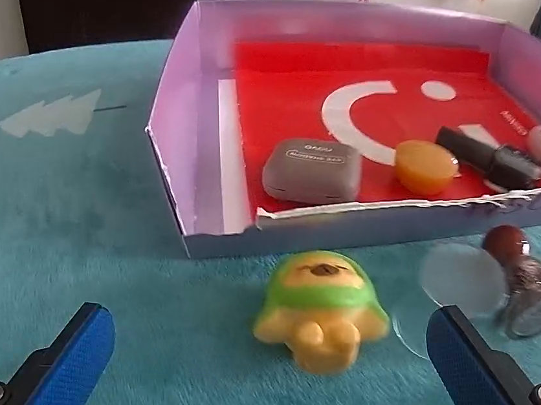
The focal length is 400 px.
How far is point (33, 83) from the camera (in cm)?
33.6
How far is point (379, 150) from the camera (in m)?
0.247
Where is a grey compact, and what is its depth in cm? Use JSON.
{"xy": [305, 171], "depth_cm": 19.0}
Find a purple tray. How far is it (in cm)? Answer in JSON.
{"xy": [215, 188], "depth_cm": 21.4}
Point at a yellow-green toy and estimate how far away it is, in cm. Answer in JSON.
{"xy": [320, 308], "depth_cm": 12.3}
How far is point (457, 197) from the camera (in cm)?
21.2
